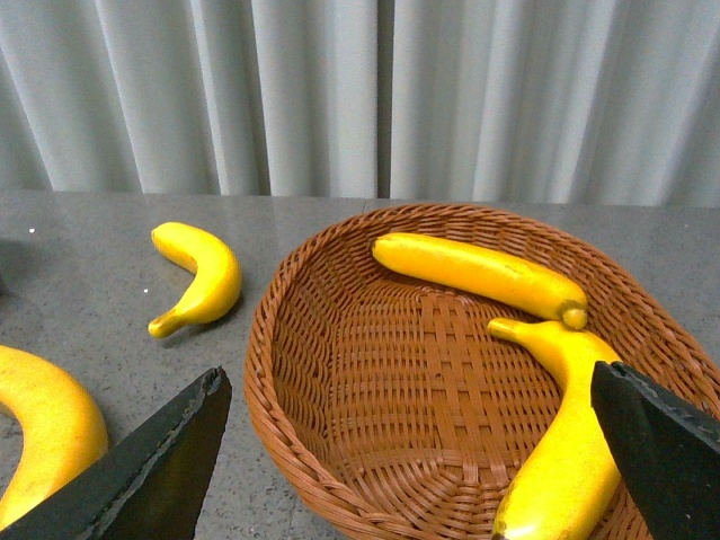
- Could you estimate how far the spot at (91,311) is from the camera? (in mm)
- Estimated at 397mm.
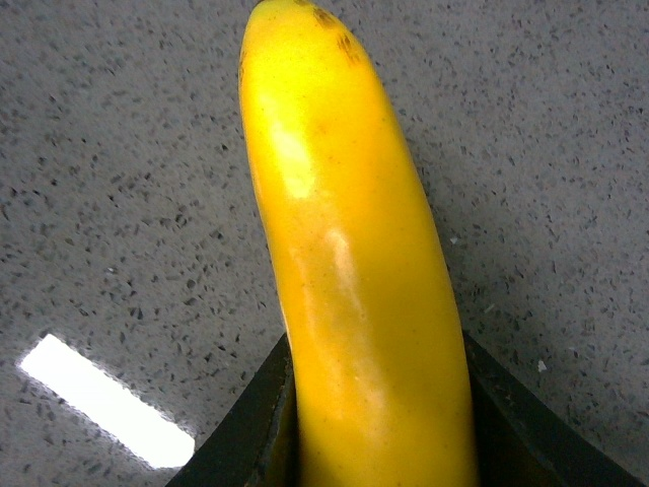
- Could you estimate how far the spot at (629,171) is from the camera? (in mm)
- Estimated at 145mm.
